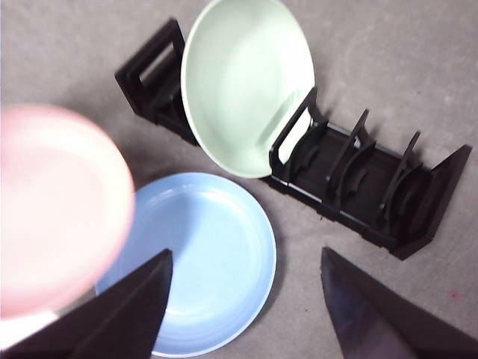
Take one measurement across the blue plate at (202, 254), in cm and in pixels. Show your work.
Physical span: about 17.6 cm
Edge pixels: (127, 239), (266, 300)
Apparent span = sqrt((266 - 127)^2 + (300 - 239)^2) = 152 px
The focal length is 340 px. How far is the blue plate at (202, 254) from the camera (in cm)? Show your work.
Distance from the camera = focal length * physical span / apparent span = 340 * 17.6 / 152 = 39.4 cm
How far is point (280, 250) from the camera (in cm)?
39.4
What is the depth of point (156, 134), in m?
0.473
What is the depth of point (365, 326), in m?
0.084
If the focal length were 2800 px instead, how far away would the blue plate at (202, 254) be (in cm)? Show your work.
Distance from the camera = focal length * physical span / apparent span = 2800 * 17.6 / 152 = 324.2 cm
